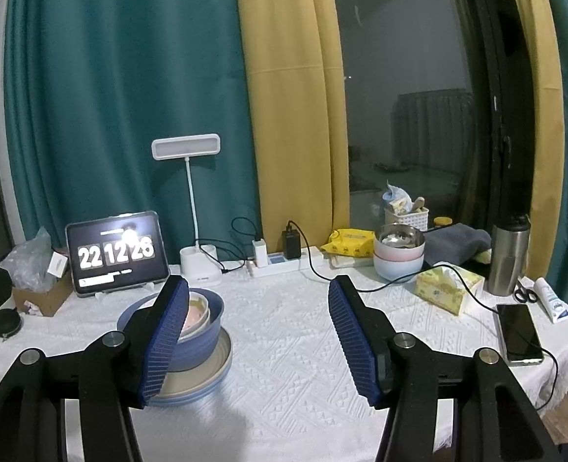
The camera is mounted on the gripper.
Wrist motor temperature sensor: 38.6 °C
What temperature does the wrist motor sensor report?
38.6 °C
From where the camera sits, does the spot at pixel (193, 145) lie nearer than the spot at pixel (507, 238)? True or false?
False
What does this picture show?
The picture shows two dark robotic grippers over a white table holding dishes, electronics, and various household items in front of curtains and a window.
Estimate depth: the spot at pixel (425, 265). (in m) Number only.
0.635
What's the range from the camera to the tablet at (117, 253)? (in m) Number only.
0.654
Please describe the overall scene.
A white-covered table stands before a window with teal and yellow curtains, and two dark gripper mechanisms extend into the foreground. The table holds stacked bowls and plates, a digital clock display, a white lamp, a metallic tumbler, and a phone. A black cable runs across the right side, and assorted packages and cloth items lie toward the back.
Which one is closer up, the spot at pixel (15, 57) or the spot at pixel (439, 221)?
spot at pixel (15, 57)
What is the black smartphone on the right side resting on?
The smartphone is resting on the white tabletop.
